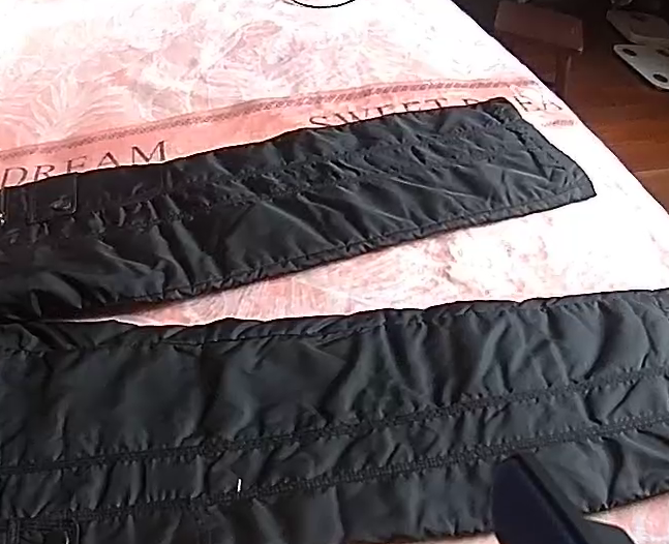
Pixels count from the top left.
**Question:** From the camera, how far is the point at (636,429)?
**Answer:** Estimated at 45.0 cm.

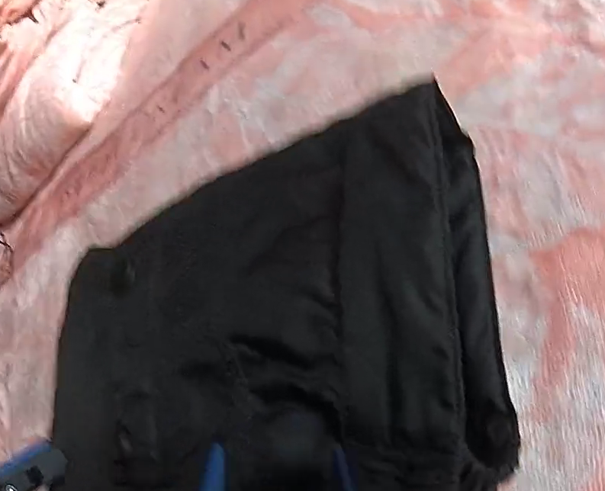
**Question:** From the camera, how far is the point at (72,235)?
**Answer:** Estimated at 58.7 cm.

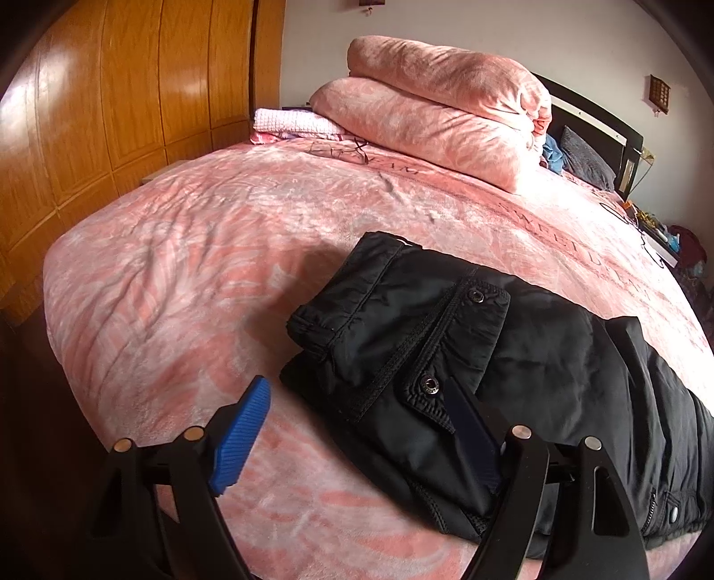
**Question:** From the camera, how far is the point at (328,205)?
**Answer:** Estimated at 36.2 cm.

